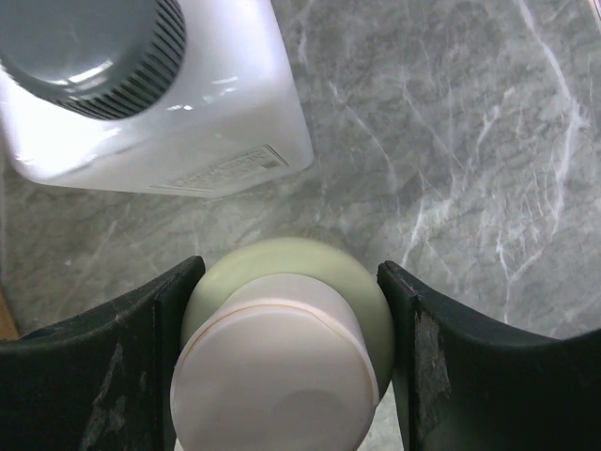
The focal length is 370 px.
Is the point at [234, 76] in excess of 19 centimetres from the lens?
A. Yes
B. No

B

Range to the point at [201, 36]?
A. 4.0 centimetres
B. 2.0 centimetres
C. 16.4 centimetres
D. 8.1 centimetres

D

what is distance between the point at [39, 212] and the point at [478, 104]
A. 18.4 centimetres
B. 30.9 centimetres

B

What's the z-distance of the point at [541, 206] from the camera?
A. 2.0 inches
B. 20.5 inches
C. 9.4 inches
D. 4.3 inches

C

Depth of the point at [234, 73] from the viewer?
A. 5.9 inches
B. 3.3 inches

B

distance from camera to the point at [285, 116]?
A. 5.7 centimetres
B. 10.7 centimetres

B

